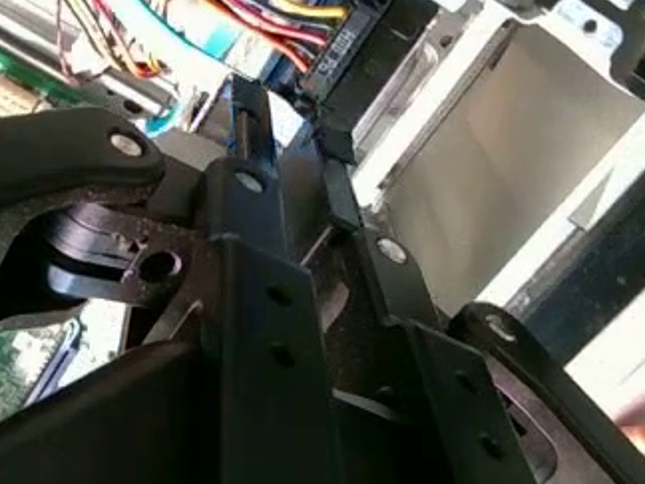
The camera sees pixel (311, 40) at a depth of 181 mm.
The direct distance between pixel (484, 377) and pixel (311, 40) works out to 105 mm.
Pixel (608, 88) is at a depth of 221 mm.
The distance between the lens and pixel (542, 8) is 181 mm.
Pixel (540, 431) has a depth from the camera of 116 mm.
Pixel (542, 8) and pixel (444, 108) sit about 170 mm from each other.
Measured from the camera, pixel (444, 108) is 351 mm away.
The distance between the camera and pixel (484, 377) comes out to 101 mm.
